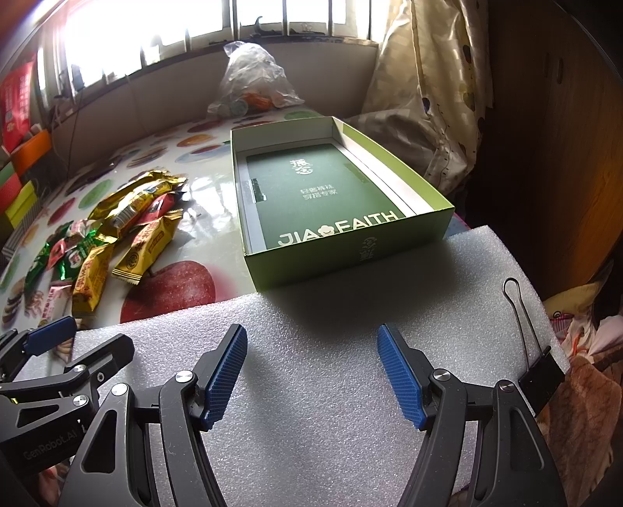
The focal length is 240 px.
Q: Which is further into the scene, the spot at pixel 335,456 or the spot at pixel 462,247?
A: the spot at pixel 462,247
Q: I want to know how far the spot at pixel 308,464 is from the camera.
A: 0.080m
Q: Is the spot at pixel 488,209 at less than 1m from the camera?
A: yes
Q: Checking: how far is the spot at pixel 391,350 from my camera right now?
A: 0.093m
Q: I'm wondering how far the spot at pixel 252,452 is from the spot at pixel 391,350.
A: 0.080m
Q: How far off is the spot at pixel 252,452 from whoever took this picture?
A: 0.083m
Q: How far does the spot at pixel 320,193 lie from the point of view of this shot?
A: 0.219m
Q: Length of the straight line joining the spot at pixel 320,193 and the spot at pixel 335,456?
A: 0.205m
